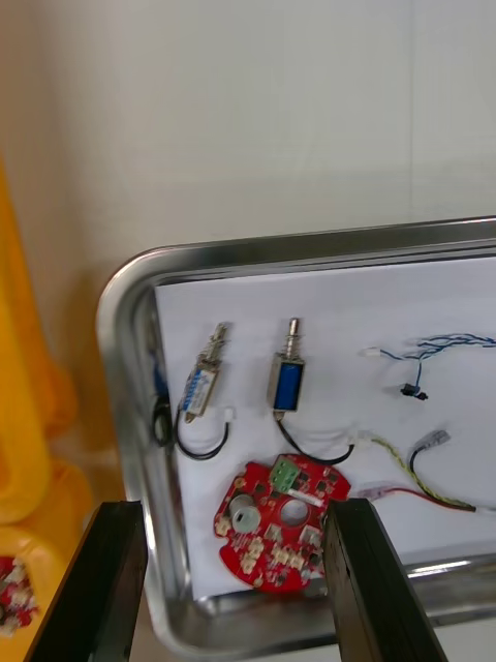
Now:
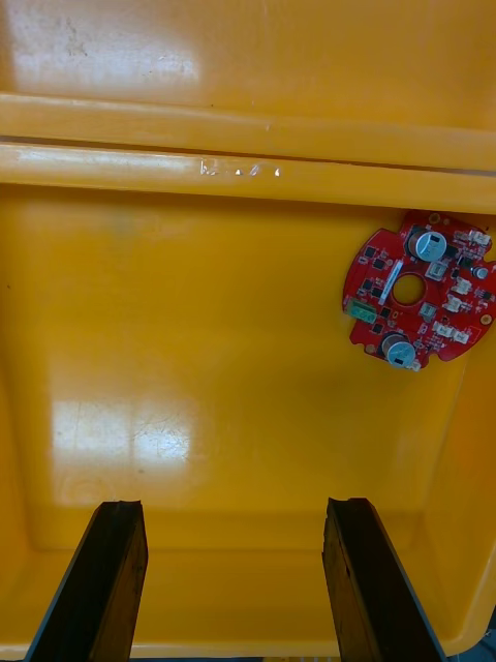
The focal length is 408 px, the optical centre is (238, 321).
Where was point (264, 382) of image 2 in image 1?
out of view
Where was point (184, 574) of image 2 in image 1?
out of view
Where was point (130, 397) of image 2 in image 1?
out of view
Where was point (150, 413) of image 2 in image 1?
out of view
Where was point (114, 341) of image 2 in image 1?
out of view
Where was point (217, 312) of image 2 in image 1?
out of view
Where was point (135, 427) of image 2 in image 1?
out of view
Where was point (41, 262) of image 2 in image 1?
out of view
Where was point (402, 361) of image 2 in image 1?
out of view
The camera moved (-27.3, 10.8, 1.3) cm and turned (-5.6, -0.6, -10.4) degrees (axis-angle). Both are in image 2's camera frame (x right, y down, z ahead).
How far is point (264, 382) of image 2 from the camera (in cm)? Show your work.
Match in image 1: out of view, so can't triangulate
Estimated depth: about 26.7 cm
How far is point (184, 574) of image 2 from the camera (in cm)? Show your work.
Match in image 1: out of view, so can't triangulate
Estimated depth: about 29.8 cm
